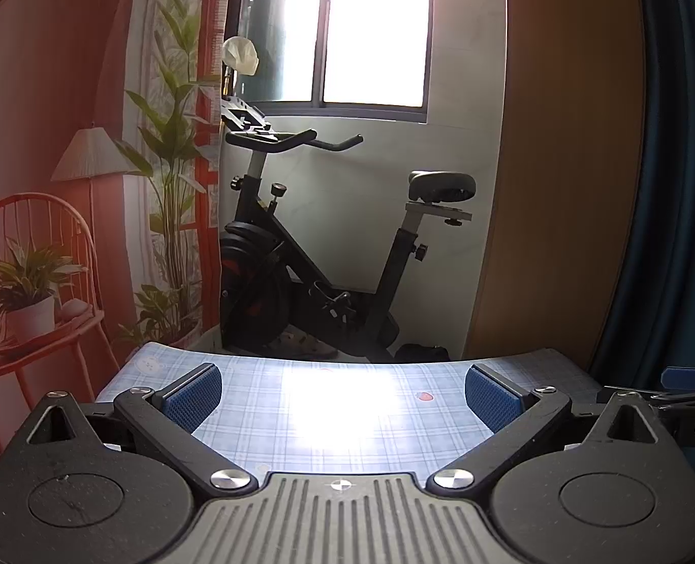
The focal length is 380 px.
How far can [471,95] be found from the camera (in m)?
1.288

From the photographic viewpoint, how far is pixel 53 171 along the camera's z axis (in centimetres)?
65.6

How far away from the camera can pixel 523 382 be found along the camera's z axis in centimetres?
62.0

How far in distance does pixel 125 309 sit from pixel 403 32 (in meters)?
1.541

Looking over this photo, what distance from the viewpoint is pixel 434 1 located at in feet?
4.021

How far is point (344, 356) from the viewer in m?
1.556

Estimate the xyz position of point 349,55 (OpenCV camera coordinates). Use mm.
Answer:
(9, -1023, 1487)

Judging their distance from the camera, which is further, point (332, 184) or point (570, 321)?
point (332, 184)

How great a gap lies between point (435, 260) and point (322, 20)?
1.210 meters

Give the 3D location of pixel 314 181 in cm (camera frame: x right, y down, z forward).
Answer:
(-13.9, -41.7, 153.9)

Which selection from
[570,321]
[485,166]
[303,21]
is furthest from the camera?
[303,21]

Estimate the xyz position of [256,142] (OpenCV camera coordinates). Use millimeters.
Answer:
(-270, -411, 1043)

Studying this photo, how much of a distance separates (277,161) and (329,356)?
2.833 feet

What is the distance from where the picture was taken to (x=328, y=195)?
1542mm

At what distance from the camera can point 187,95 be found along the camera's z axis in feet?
3.275

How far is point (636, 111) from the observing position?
56.7 centimetres

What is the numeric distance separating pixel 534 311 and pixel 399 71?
1210mm

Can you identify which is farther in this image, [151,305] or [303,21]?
[303,21]

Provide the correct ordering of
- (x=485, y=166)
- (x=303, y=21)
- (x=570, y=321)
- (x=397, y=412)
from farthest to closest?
(x=303, y=21) → (x=485, y=166) → (x=570, y=321) → (x=397, y=412)

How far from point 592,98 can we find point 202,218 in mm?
1180

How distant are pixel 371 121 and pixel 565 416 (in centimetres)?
146.1

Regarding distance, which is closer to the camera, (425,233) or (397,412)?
(397,412)

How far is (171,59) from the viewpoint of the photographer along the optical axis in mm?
895
